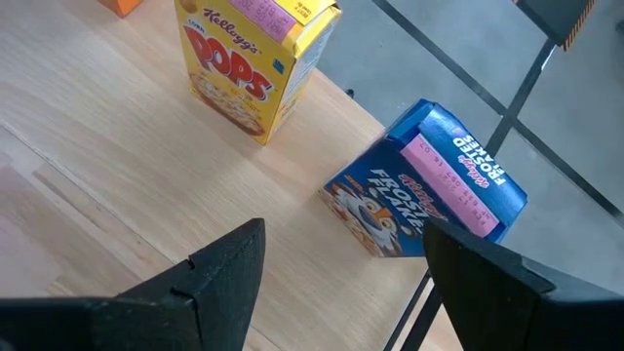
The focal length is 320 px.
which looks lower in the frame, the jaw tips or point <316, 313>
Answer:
point <316, 313>
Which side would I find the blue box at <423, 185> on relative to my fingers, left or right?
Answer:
right
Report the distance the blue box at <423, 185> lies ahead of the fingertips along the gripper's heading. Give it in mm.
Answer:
39
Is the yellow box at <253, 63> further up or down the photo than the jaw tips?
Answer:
up
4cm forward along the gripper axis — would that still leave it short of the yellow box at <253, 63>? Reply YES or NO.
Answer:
YES
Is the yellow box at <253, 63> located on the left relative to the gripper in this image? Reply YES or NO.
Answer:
YES
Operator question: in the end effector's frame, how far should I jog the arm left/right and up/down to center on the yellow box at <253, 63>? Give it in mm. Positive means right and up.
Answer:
[-45, 52]
